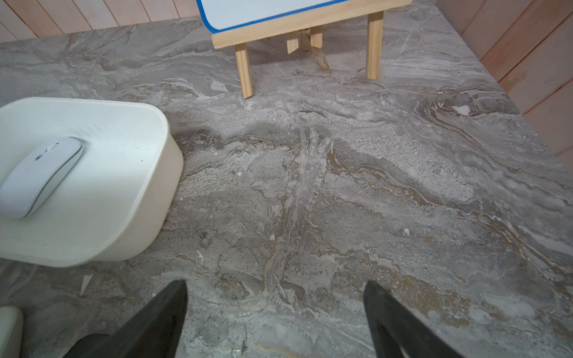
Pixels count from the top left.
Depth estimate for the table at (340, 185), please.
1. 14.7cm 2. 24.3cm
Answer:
2
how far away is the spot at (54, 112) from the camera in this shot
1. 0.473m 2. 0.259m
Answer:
2
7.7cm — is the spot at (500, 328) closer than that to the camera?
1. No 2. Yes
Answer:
1
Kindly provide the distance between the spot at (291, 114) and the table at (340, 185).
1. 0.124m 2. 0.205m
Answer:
1
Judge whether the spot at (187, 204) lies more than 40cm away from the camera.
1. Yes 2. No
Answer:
2
